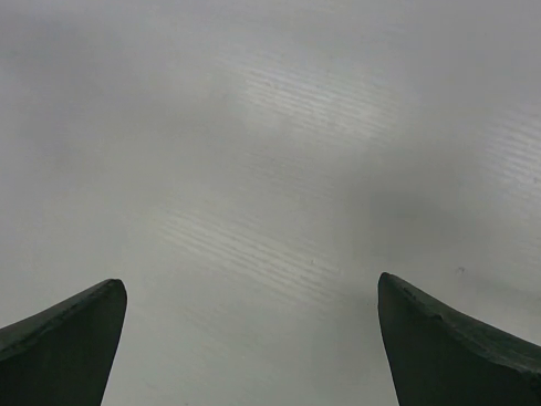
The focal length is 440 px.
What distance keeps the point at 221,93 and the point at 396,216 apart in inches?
4.91

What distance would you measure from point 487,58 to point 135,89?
0.681 ft

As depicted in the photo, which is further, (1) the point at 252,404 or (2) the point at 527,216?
(1) the point at 252,404

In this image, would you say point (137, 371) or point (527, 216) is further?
point (137, 371)

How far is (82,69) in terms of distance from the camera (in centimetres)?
30.9

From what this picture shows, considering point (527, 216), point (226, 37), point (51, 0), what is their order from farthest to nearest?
point (51, 0), point (226, 37), point (527, 216)

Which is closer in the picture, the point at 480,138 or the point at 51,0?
the point at 480,138

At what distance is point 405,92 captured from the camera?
0.733ft

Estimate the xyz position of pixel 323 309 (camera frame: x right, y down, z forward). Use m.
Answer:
(0.030, 0.061, 0.248)

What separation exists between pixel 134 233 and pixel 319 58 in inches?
6.56

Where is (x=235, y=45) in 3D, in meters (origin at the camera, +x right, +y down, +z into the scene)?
(-0.021, -0.092, 0.261)

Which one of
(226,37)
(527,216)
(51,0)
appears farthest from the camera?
(51,0)

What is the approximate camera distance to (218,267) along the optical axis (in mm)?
275

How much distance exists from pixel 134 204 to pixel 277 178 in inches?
4.21

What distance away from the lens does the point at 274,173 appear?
255 mm

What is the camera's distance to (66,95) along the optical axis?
31.6 centimetres

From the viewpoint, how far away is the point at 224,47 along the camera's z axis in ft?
0.867

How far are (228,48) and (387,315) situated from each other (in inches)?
7.47

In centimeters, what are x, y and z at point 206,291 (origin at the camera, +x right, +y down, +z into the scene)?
(-4.1, 5.7, 27.9)

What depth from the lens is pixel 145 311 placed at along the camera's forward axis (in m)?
0.302

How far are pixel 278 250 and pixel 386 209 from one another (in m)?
0.067

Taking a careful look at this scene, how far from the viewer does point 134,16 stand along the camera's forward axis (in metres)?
0.288

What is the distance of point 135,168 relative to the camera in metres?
0.296
